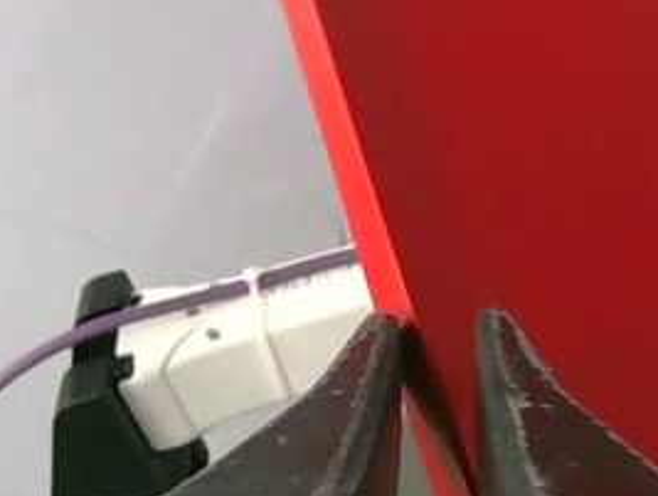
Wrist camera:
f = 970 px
Say whether point <20, 104> is located less than 2 metres from the camera that shot this. (Y/N)
Answer: Y
Estimate how far from the lens point <548, 378> is. Roughly is fine.
Answer: 0.11 metres
Which of these is closer to the viewer: point <121, 156> or point <319, 43>?
Answer: Point <319, 43>
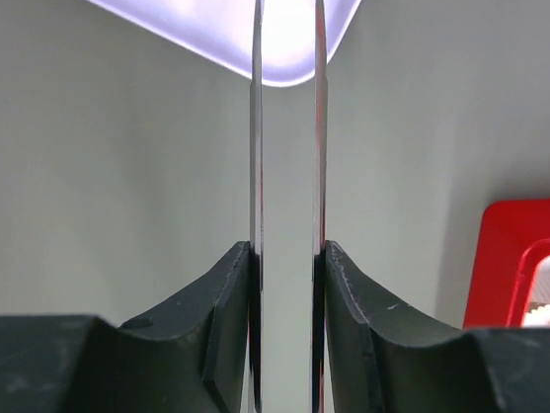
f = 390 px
Say whether point <110, 29> is located less than 0.1 metres from the camera that shot this. (Y/N)
Answer: N
Estimate how far from the lens point <189, 322> is. Roughly is fine.
Answer: 0.08 metres
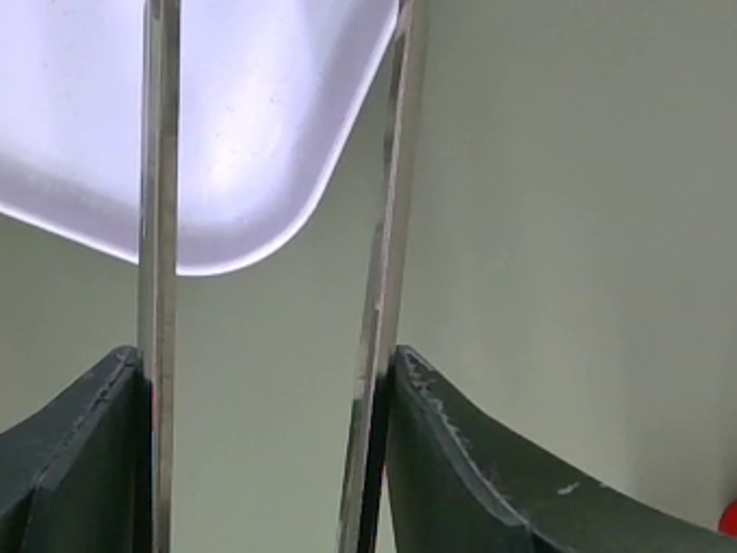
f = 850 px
Say whether point <640, 460> is located less than 0.1 metres from the camera that shot this. (Y/N)
Answer: N
Estimate how far from the lens point <510, 27> is. Roughly is fine.
Answer: 0.22 metres
